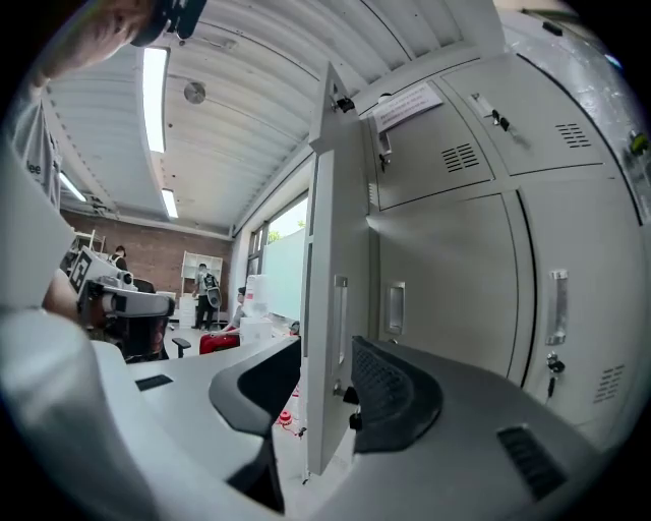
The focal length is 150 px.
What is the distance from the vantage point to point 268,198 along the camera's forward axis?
2.443 metres

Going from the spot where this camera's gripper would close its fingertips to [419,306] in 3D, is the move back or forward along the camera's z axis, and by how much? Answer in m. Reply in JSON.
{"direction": "forward", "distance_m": 0.158}

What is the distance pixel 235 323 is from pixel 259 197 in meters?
2.070

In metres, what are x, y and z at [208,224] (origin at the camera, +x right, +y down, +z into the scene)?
(-3.484, -1.144, 3.810)

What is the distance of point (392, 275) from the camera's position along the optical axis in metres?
0.318

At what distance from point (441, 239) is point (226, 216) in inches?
176.29

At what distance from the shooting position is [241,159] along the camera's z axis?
176.7 centimetres

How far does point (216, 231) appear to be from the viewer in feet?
12.918

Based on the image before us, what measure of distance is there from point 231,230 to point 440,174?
503.8cm

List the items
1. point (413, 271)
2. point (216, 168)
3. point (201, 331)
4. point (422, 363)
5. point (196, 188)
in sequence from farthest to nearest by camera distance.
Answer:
point (201, 331) → point (196, 188) → point (216, 168) → point (413, 271) → point (422, 363)

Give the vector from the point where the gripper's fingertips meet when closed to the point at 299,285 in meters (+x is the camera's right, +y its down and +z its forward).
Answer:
(-0.339, 0.237, 1.857)

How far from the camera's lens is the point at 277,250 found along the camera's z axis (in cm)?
261.7

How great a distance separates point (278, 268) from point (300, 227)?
2.619 feet

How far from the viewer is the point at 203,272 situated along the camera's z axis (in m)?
3.451

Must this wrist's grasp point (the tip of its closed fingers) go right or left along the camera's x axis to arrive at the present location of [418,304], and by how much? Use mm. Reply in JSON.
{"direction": "right", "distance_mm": 186}

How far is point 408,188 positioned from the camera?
1.013 feet

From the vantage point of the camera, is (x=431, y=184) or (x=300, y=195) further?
(x=300, y=195)

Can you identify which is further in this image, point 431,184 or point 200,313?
point 200,313

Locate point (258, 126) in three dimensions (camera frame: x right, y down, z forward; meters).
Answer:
(-0.756, -1.533, 1.306)

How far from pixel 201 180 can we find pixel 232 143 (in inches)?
45.29

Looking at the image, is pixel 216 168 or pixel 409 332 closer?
pixel 409 332

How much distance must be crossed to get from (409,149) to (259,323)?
1.673m

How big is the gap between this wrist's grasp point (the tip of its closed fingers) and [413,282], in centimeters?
25.2

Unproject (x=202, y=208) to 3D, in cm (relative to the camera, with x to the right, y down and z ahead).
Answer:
(-293.7, -131.3, 297.0)

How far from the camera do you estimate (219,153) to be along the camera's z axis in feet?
5.187

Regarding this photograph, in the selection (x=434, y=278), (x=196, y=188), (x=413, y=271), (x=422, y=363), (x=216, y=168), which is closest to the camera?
(x=422, y=363)

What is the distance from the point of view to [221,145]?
1456 mm
